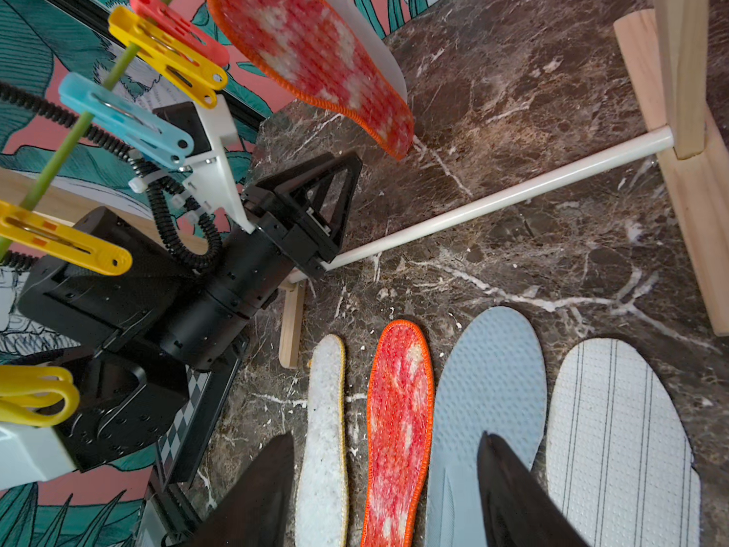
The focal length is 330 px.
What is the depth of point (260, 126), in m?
0.770
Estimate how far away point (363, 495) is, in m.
0.308
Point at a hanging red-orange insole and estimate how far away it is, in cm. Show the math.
Location: (318, 56)
Edge pixels: (286, 90), (343, 20)
Span in the image = √((343 - 286)² + (90 - 20)²) = 90 px
True span ≈ 6.8 cm
Depth = focal length · true span / span in the image = 330 · 6.8 / 90 = 24.9 cm
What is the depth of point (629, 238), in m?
0.221
